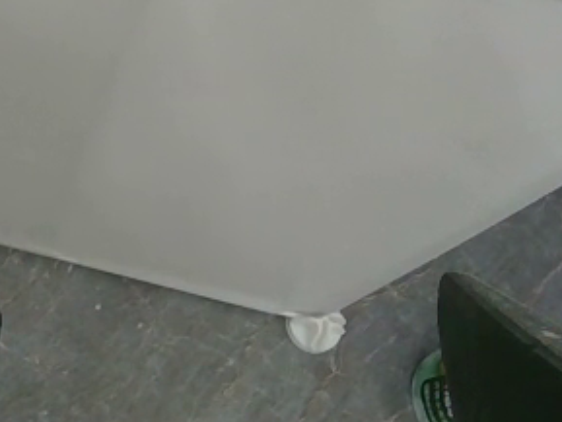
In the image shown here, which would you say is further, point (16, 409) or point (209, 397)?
point (209, 397)

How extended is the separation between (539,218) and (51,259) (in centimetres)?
35.3

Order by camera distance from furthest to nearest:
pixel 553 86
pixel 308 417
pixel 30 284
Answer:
1. pixel 308 417
2. pixel 30 284
3. pixel 553 86

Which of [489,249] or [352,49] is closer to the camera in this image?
[352,49]

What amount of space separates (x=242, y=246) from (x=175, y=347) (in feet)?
0.323

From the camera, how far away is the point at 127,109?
0.267 metres

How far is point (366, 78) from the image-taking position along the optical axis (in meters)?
0.235

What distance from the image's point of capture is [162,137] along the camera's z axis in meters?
0.282

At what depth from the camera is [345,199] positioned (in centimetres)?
30.9

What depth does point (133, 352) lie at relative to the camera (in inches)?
16.60

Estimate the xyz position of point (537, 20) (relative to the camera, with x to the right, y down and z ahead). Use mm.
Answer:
(68, -50, 204)

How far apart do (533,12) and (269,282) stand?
0.783ft

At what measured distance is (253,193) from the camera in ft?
1.035

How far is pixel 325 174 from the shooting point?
29.2 cm

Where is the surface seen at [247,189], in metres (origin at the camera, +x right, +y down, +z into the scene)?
(-0.014, -0.009, 0.313)

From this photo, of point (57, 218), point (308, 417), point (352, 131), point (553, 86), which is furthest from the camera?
point (308, 417)

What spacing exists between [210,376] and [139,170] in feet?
0.556

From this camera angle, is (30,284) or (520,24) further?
(30,284)

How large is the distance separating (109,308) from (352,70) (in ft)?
0.810

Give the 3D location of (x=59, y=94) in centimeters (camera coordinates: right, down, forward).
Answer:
(-7.8, -4.1, 26.2)

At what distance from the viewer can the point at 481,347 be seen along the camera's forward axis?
0.121m

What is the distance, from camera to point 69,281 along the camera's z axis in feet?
1.384

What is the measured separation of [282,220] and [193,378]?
0.141 m
